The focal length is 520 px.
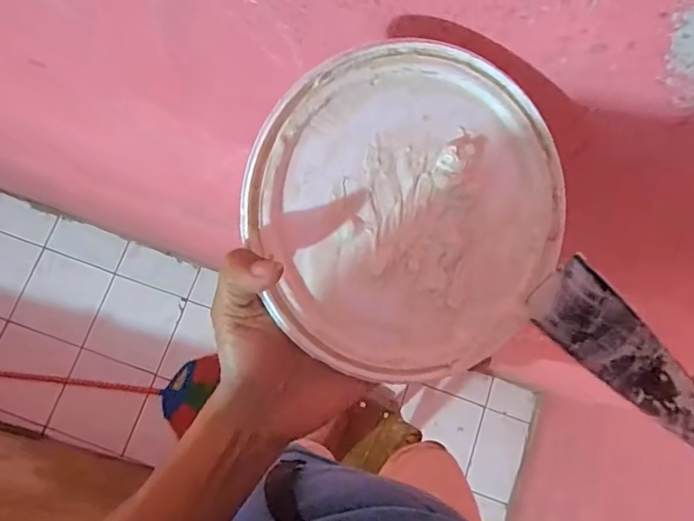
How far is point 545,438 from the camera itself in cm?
187.5

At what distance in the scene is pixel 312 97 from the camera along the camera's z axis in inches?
10.23

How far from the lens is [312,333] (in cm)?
27.4

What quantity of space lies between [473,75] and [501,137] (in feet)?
0.124

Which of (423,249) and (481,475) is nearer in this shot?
(423,249)

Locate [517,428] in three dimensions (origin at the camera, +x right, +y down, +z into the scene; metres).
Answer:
(0.659, 0.648, 2.054)

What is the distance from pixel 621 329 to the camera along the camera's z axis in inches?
10.46

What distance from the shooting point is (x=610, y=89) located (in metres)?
0.288

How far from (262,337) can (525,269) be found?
0.155m

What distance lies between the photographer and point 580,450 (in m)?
1.641

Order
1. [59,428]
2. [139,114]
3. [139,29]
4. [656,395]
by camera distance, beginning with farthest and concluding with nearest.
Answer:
[59,428] → [139,114] → [139,29] → [656,395]

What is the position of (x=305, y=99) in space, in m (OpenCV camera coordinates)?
(-0.021, -0.081, 0.259)

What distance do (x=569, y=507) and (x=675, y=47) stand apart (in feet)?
5.562

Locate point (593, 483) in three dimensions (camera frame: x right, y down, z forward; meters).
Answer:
(0.707, 0.636, 1.534)

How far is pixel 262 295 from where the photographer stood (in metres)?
0.263

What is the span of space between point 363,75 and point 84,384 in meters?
2.187

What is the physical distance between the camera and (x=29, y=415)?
1998mm

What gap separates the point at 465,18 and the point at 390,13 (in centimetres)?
4.4

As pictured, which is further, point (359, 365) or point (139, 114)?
point (139, 114)

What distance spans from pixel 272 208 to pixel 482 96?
0.427 feet

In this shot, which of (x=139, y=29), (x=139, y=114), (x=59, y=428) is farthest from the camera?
(x=59, y=428)

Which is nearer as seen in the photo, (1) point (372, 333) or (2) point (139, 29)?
(1) point (372, 333)

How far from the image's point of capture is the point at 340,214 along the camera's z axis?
27.5cm
